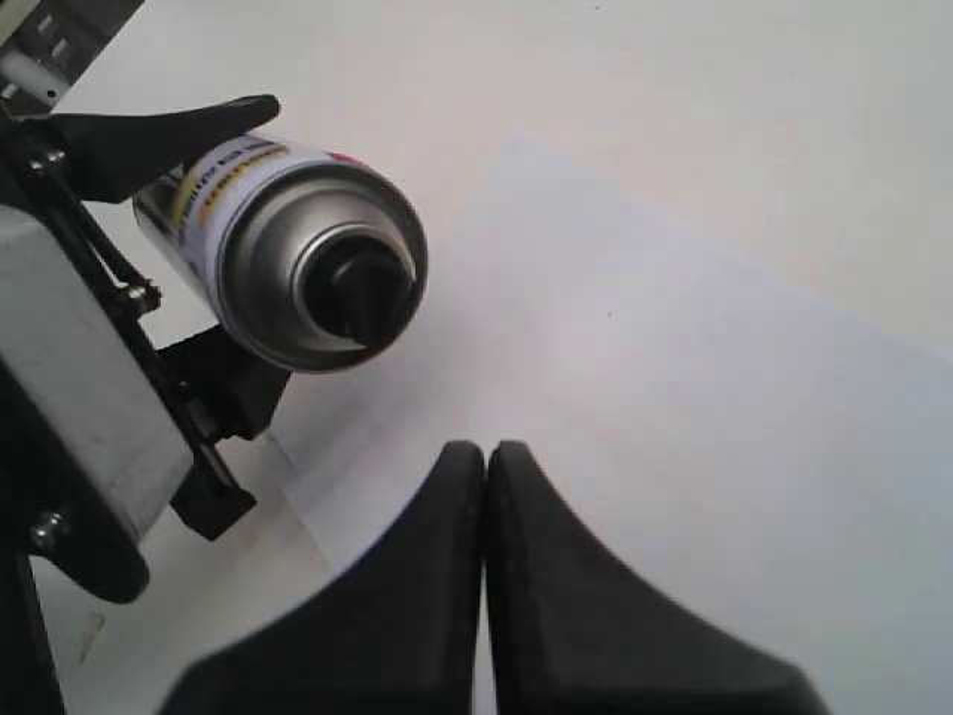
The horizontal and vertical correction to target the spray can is 5 cm left and 2 cm up.
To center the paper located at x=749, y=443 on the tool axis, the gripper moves 11 cm right and 7 cm down.
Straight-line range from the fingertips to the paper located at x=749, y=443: 20 cm.
